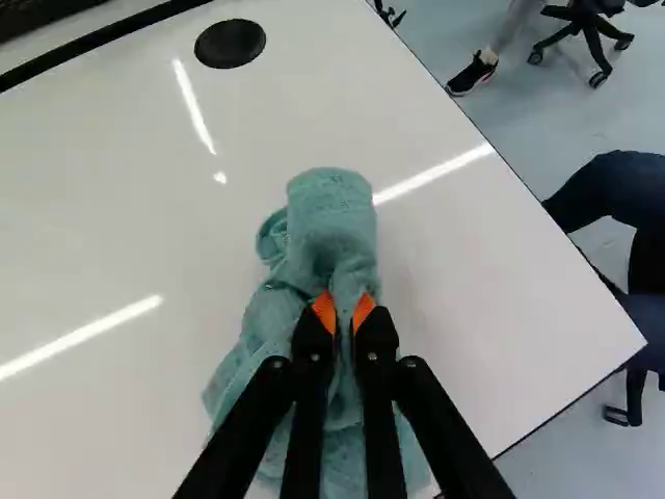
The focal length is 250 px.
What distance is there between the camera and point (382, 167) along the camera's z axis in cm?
25.2

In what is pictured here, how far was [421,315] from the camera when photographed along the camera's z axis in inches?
8.25

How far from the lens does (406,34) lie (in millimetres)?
1399

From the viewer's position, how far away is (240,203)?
0.241m

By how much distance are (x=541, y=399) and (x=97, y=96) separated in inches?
21.59

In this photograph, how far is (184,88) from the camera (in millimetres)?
285

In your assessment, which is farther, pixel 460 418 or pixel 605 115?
pixel 605 115

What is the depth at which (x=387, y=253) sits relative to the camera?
0.226 meters

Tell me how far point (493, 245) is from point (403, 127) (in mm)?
153

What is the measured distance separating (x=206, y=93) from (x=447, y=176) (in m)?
0.285

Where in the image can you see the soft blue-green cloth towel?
[331,234]

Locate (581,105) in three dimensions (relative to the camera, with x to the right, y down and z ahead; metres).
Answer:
(1.238, -0.793, 1.243)

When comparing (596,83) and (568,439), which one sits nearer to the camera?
(568,439)

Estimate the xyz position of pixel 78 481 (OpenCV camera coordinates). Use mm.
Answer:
(-192, 163, 168)

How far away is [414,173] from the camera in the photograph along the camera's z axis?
250 millimetres

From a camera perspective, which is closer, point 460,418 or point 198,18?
point 460,418

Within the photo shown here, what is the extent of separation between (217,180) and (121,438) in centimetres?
22.8

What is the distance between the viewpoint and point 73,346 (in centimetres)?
20.2
